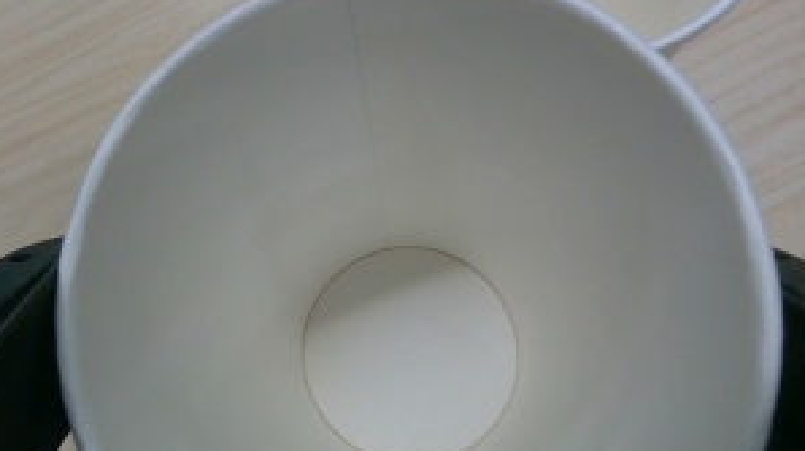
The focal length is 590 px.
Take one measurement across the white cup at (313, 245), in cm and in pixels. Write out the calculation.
Real size ≈ 7.9 cm
Edge pixels: (66, 245), (768, 245)
Size in pixels = 768 - 66 = 702 px
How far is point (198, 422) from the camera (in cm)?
8.6
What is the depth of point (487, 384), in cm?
15.5
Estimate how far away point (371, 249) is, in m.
0.170
